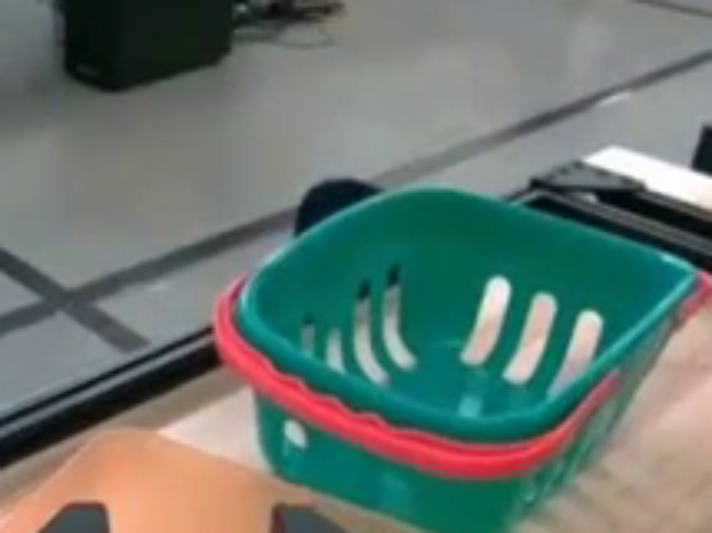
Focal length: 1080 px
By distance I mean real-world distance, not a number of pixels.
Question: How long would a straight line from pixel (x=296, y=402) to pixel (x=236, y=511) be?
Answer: About 52 mm.

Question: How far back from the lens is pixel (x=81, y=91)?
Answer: About 3643 mm.

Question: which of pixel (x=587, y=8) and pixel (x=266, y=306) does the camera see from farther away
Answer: Pixel (x=587, y=8).

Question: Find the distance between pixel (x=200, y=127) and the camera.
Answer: About 3419 mm.

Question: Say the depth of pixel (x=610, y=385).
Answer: About 468 mm.

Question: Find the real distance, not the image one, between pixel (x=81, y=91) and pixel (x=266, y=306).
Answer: About 3314 mm.

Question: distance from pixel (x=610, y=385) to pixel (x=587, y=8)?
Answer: About 4864 mm.

